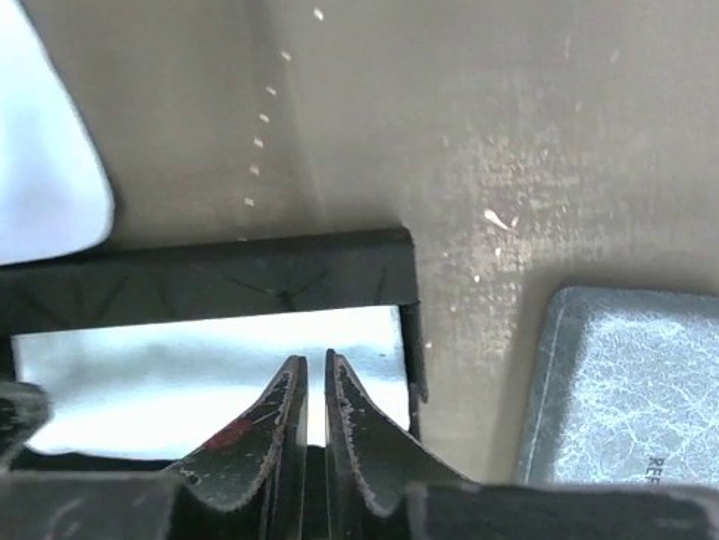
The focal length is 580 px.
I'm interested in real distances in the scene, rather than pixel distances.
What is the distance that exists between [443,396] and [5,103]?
18.3cm

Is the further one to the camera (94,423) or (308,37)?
(94,423)

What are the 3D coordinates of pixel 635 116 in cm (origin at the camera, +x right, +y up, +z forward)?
(8.8, 4.9, 18.9)

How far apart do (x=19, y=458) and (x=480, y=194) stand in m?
0.193

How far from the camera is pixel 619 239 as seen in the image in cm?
19.8

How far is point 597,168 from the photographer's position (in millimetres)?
193

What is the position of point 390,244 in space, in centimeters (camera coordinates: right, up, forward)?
(0.9, 0.7, 17.4)

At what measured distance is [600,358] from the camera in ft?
0.561

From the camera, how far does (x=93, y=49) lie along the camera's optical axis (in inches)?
7.28

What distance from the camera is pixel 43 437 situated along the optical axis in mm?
208

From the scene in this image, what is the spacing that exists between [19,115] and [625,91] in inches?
7.85

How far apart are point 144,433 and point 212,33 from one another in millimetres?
146

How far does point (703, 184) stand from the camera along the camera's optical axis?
19.4cm

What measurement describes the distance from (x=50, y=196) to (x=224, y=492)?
166 millimetres

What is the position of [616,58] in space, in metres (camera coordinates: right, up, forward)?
(0.080, 0.066, 0.185)

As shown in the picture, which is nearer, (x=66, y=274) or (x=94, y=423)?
(x=66, y=274)

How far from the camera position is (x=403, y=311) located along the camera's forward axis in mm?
198

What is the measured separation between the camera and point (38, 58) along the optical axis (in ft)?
0.608

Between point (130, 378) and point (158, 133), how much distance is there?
9.1 cm

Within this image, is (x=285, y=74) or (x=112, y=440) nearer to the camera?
(x=285, y=74)

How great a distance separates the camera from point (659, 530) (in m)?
0.034
